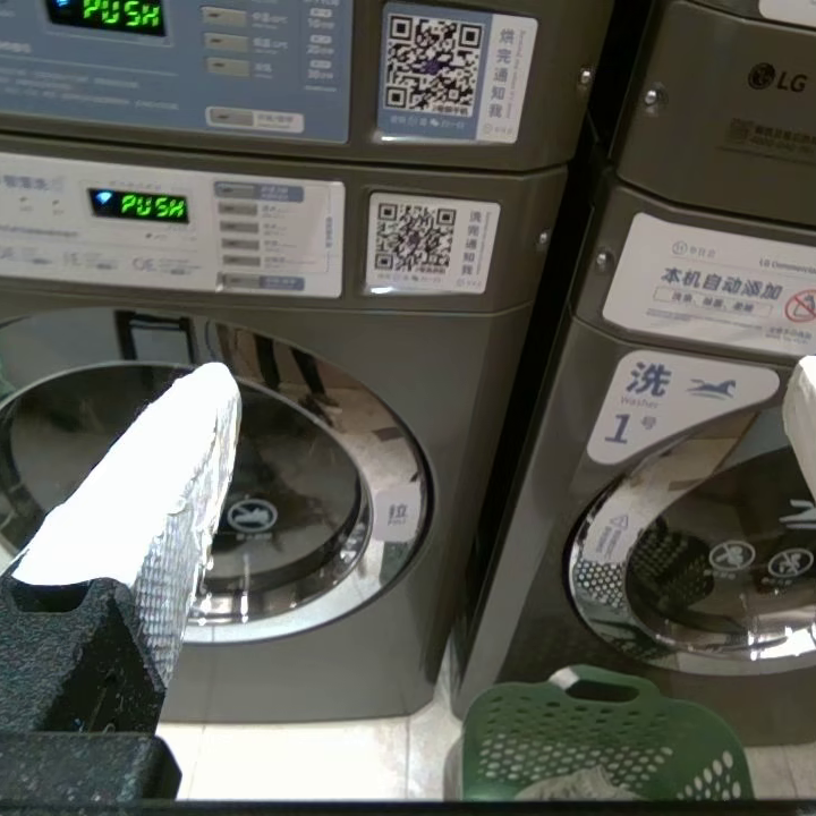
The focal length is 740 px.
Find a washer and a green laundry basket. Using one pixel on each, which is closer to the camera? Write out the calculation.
Washer: pixel (66, 270), depth ~ 58.8 cm
Green laundry basket: pixel (538, 734), depth ~ 108.4 cm
Depths: 58.8 < 108.4
Answer: washer
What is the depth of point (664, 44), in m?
0.501
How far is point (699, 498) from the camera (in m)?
0.811
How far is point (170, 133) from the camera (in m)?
0.513
